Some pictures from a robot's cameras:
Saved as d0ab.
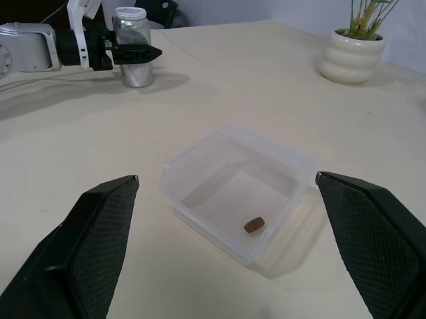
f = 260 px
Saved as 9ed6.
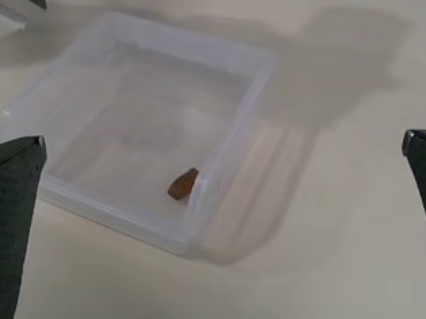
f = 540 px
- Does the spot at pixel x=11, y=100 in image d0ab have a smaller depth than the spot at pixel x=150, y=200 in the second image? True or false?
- False.
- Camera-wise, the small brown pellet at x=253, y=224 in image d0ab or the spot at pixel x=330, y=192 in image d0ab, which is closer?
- The spot at pixel x=330, y=192 in image d0ab.
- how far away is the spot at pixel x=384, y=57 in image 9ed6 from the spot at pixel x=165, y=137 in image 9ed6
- 163 millimeters.
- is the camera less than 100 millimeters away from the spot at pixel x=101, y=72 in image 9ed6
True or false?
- False.
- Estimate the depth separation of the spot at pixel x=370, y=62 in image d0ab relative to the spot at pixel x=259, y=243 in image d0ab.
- 257 millimeters.
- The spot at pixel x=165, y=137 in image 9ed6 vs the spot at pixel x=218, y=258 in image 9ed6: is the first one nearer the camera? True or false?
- False.
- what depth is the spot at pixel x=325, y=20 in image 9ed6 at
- 388 millimeters.
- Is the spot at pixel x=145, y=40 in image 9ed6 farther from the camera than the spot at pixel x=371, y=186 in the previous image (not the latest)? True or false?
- True.
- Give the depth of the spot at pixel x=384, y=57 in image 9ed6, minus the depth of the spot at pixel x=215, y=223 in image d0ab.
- 114 millimeters.
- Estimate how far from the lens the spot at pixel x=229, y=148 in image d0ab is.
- 332 millimeters.
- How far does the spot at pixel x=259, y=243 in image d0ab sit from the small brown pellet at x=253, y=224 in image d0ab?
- 17 millimeters.
